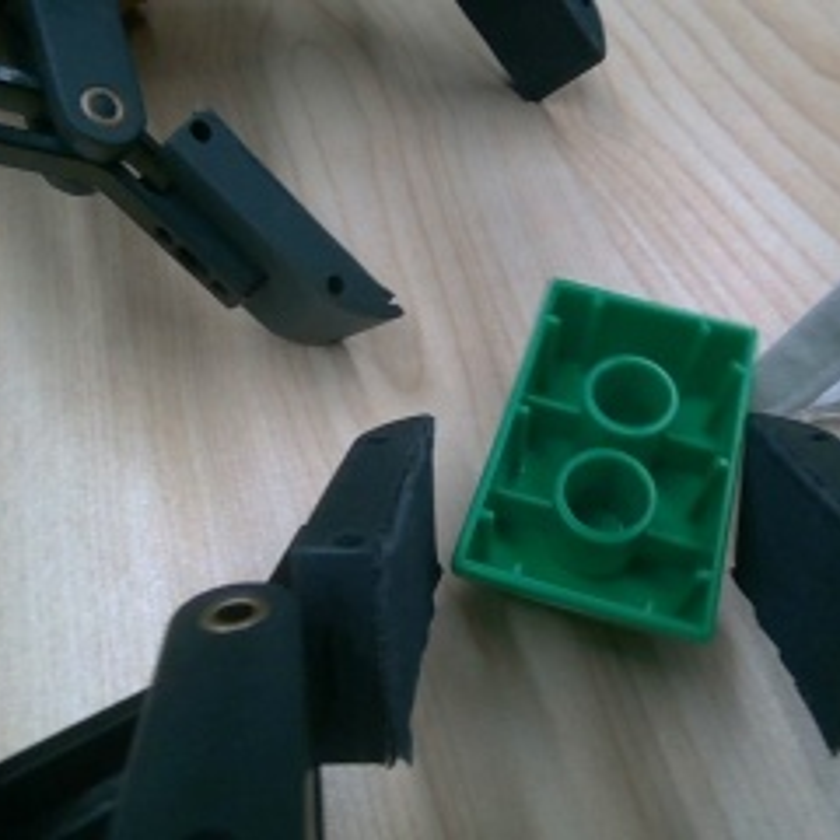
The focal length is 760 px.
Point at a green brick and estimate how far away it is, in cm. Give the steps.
Pixel: (607, 463)
Endpoints: (498, 428), (735, 489)
Size in the image = √((735 - 498)² + (489 - 428)²) = 245 px
True size ≈ 2.8 cm
Distance from the camera = focal length × true size / size in the image = 760 × 2.8 / 245 = 8.7 cm
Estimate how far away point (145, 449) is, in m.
0.122
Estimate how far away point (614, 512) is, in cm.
9.2
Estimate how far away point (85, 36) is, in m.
0.097
